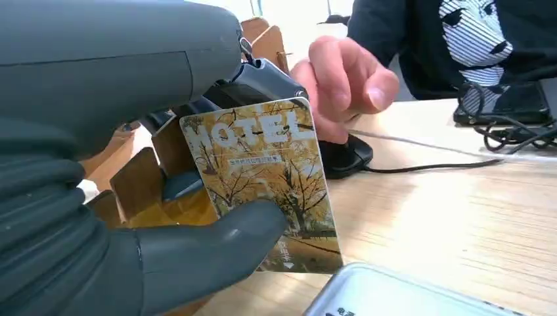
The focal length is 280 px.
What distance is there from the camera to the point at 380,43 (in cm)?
52.3

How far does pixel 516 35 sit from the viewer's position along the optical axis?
0.496m

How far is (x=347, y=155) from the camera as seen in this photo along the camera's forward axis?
0.768 ft

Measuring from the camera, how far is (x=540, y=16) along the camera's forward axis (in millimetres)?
486

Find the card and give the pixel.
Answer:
(263, 181)
